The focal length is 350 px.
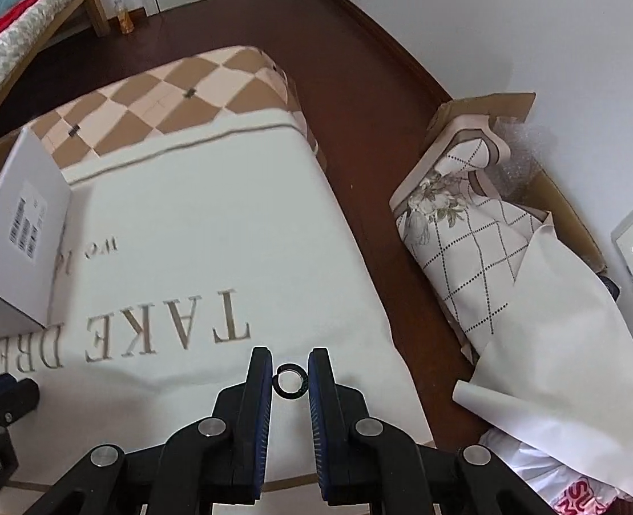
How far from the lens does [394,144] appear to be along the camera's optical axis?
2.894 feet

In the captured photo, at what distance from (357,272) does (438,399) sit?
457 mm

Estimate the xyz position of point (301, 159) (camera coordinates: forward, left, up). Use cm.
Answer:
(23.1, 0.9, 6.6)

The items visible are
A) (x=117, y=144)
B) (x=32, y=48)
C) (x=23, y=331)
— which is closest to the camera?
(x=23, y=331)

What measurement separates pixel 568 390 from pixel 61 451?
0.542 m

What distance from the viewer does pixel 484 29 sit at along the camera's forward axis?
1.998ft

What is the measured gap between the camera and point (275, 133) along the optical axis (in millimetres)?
244

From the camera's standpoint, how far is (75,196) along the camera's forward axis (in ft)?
0.731

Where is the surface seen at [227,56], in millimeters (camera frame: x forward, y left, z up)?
(311, 87, 206)

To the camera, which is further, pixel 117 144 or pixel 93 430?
pixel 117 144

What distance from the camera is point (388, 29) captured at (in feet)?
3.478

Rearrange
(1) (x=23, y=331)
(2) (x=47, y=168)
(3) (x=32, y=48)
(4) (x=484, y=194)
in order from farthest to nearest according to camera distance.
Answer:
1. (3) (x=32, y=48)
2. (4) (x=484, y=194)
3. (2) (x=47, y=168)
4. (1) (x=23, y=331)

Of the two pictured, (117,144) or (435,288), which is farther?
(435,288)

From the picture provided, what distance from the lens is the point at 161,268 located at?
0.623 ft

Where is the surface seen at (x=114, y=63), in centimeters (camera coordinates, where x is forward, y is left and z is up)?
(122.5, 89.3, 89.3)

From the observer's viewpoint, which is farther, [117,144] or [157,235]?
[117,144]

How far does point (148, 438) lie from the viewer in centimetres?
14.2

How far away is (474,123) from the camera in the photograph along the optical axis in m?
0.498

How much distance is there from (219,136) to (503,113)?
0.506 metres

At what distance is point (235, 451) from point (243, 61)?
0.339 m

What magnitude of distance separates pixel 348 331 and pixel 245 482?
0.382 ft

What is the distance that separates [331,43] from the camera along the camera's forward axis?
117.5cm

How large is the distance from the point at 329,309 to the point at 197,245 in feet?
0.280
